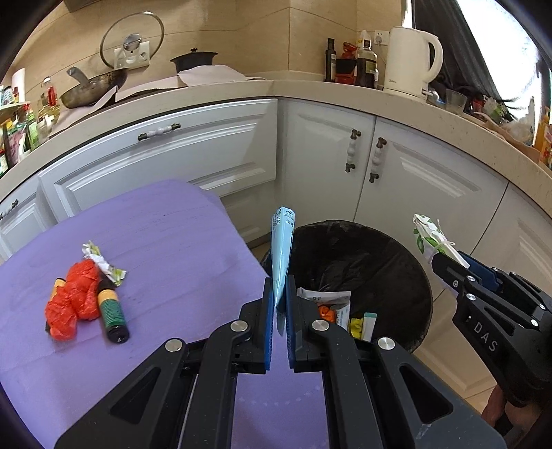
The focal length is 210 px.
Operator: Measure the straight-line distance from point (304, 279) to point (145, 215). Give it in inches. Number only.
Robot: 12.0
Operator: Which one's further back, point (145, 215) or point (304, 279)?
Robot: point (304, 279)
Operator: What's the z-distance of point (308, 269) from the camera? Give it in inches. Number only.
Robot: 15.9
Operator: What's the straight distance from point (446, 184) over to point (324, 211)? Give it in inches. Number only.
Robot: 16.4
